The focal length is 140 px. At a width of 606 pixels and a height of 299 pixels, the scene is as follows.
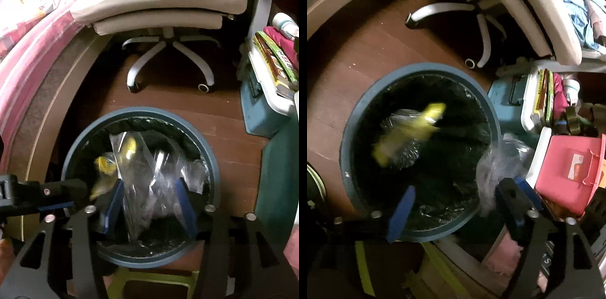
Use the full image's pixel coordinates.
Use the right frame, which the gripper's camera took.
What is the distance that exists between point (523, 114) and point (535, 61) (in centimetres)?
32.4

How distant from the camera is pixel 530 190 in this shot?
17.1cm

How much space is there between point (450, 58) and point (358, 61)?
367 millimetres

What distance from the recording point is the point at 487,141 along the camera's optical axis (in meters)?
0.288

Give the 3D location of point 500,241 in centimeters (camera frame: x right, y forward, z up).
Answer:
(12.9, 33.5, -26.8)

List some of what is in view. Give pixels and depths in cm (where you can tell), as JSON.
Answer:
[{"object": "yellow-and-clear wrapper", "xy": [409, 131]}, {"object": "round dark-blue trash bin", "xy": [363, 101], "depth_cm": 11.4}]

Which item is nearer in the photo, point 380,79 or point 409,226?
point 380,79

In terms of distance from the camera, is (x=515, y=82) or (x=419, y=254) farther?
(x=515, y=82)

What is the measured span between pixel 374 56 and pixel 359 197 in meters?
0.432

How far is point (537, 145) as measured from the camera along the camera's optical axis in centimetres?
44.5

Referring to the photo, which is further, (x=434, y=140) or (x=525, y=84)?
(x=525, y=84)

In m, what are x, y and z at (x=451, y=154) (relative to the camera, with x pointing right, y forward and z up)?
(-0.012, 0.355, -0.012)

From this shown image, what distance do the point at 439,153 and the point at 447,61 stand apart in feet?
1.293

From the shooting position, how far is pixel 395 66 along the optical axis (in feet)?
1.240

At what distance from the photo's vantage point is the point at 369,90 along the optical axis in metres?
0.115

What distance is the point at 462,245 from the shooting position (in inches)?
19.06

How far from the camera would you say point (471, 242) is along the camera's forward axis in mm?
480

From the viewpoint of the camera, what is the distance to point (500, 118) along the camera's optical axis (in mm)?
583
